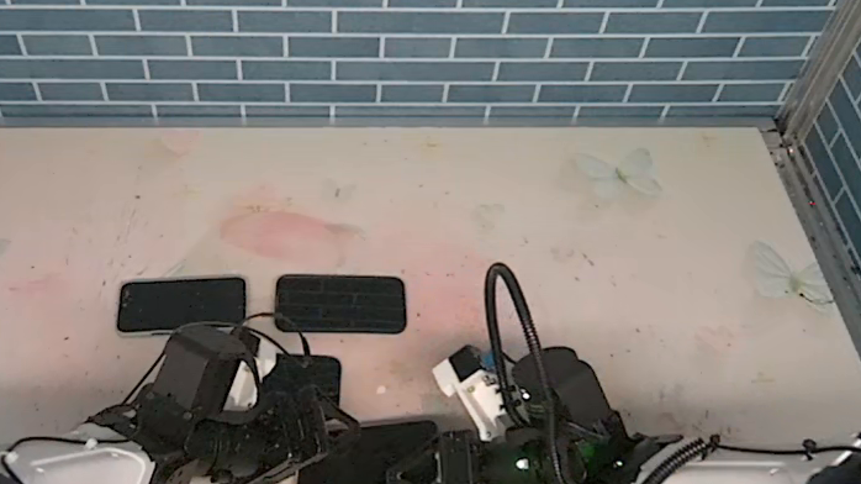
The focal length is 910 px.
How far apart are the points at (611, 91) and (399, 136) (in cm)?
29.9
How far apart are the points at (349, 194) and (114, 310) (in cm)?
32.7
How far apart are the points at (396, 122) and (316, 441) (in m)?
0.568
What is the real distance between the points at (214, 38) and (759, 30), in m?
0.697
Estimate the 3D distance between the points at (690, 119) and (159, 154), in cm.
74.1
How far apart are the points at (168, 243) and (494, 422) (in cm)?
47.3
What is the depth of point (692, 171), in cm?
121.2
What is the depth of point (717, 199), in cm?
117.5
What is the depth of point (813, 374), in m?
1.013
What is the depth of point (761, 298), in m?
1.068
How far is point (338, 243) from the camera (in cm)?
111.5
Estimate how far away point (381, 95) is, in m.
1.247
